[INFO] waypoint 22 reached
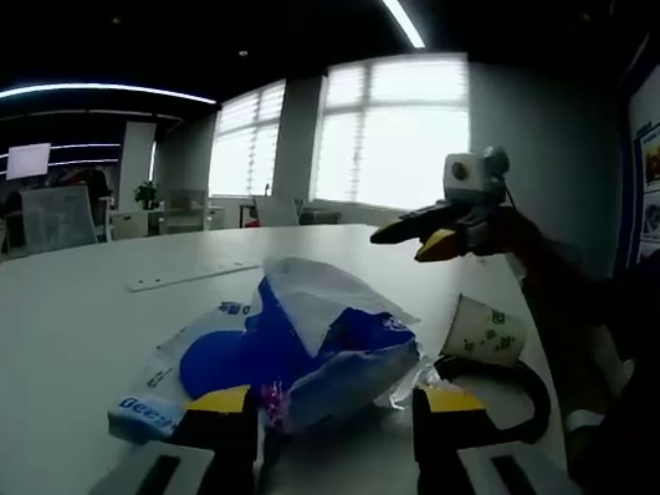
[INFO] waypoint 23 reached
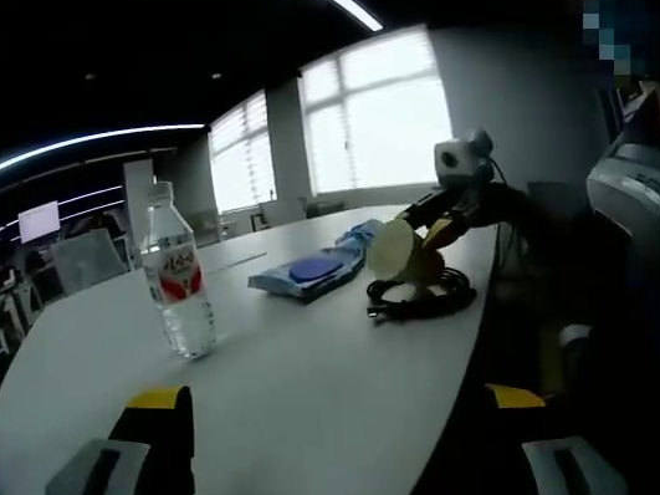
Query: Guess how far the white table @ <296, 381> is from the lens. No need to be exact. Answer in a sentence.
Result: The z-distance from the camera to the white table @ <296, 381> is 0.2 m.
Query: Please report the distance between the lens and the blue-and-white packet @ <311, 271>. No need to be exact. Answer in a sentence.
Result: The blue-and-white packet @ <311, 271> is at a depth of 0.4 m.
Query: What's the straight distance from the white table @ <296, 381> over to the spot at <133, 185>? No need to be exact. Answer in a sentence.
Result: Taking depth into account, the white table @ <296, 381> and the spot at <133, 185> are 6.2 m apart.
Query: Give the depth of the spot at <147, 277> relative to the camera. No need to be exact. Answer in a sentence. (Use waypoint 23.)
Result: The camera is separated from the spot at <147, 277> by 0.2 m.
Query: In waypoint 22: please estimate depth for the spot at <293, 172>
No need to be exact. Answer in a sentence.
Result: The distance from the camera to the spot at <293, 172> is 3.3 m.
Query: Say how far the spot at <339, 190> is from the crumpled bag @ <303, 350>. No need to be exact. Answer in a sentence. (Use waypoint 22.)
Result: The 3D distance between the spot at <339, 190> and the crumpled bag @ <303, 350> comes to 2.9 m.
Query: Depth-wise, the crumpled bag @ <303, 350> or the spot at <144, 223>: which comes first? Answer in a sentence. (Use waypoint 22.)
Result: Looking at the crumpled bag @ <303, 350> and the spot at <144, 223>, what sits nearer the lens is the crumpled bag @ <303, 350>.
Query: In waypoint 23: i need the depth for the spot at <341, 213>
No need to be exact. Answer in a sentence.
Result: The depth of the spot at <341, 213> is 1.7 m.
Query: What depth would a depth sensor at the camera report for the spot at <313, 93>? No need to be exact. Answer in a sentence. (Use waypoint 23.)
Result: The spot at <313, 93> appears at a camera distance of 2.9 m.
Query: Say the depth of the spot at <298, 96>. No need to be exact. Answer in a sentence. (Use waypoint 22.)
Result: The camera is separated from the spot at <298, 96> by 3.2 m.
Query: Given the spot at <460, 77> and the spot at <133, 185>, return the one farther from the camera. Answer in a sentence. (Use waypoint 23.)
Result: Comparing the spot at <460, 77> with the spot at <133, 185>, the object at greater depth is the spot at <133, 185>.
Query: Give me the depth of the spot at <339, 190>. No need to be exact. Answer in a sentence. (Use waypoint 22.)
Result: Along the camera's viewing axis, the spot at <339, 190> is 3.0 m out.
